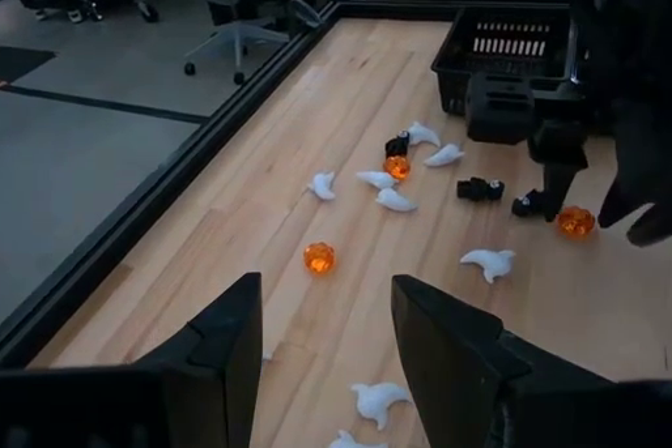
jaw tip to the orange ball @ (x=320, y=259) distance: 0.196 meters
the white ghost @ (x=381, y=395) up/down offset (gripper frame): 0.116 meters down
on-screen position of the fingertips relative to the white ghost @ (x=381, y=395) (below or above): above
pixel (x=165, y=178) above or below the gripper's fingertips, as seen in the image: above
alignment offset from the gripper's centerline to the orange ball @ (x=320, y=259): 0.001 meters left, then 0.073 meters down
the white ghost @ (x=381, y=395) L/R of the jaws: right
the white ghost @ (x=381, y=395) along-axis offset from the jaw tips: 0.094 meters
